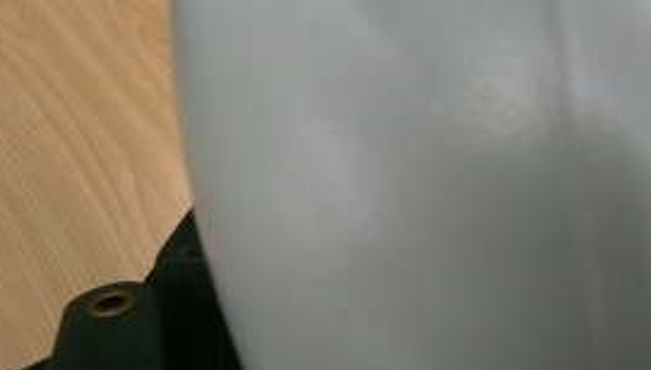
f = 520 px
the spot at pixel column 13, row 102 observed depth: 30.6cm
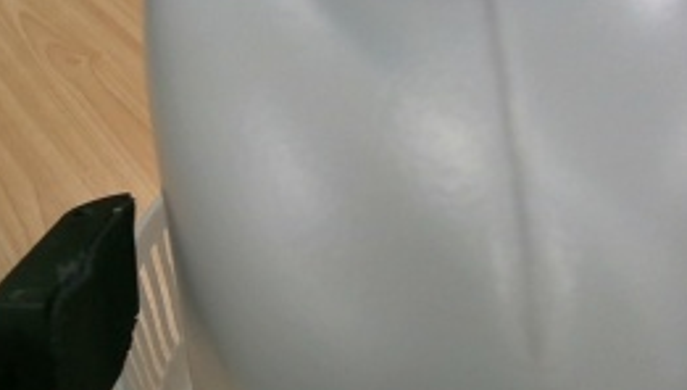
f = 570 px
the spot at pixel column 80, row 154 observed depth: 28.1cm
